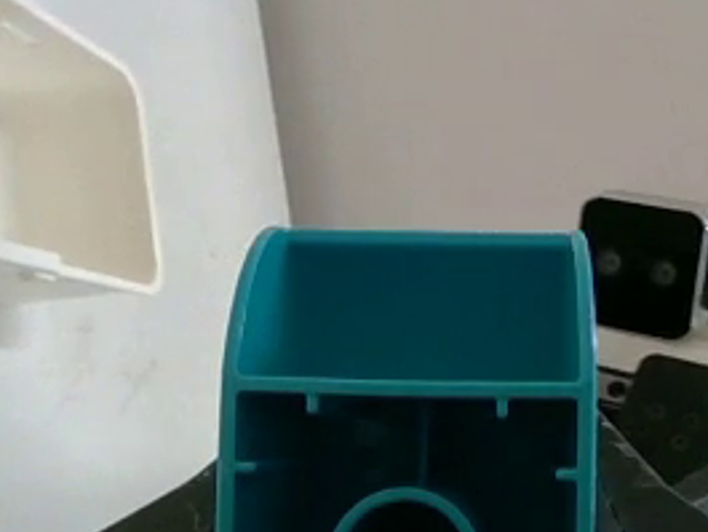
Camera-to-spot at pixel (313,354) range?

The distance between the lens and the spot at pixel (313,354) is 11.1 cm.

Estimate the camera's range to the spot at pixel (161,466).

Looking through the camera, the spot at pixel (161,466) is about 54.7 cm away.

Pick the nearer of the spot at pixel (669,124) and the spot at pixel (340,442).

The nearer to the camera, of the spot at pixel (669,124) and the spot at pixel (340,442), is the spot at pixel (340,442).

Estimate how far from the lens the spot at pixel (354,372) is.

The spot at pixel (354,372) has a depth from the camera of 11.0 cm.

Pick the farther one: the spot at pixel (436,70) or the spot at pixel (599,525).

Of the spot at pixel (436,70) and the spot at pixel (599,525), the one farther from the camera is the spot at pixel (436,70).

